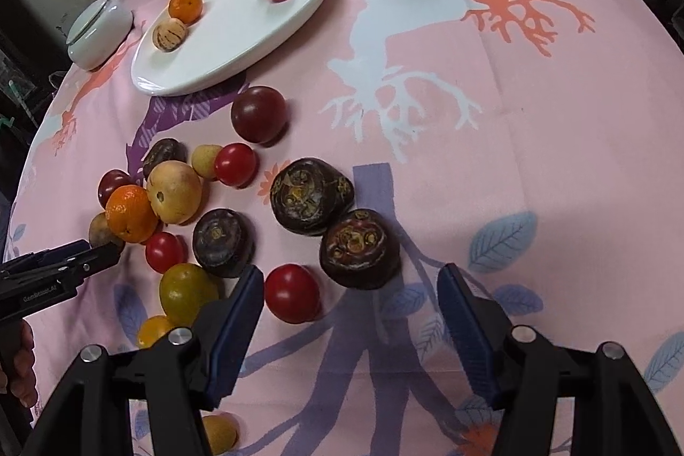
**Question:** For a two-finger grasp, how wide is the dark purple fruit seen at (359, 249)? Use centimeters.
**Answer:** 4.0 centimeters

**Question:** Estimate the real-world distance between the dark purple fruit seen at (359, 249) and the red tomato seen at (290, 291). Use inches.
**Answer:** 1.6 inches

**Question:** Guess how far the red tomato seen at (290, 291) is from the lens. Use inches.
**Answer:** 6.3 inches

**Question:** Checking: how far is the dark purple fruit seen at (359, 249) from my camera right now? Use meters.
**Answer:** 0.164 meters

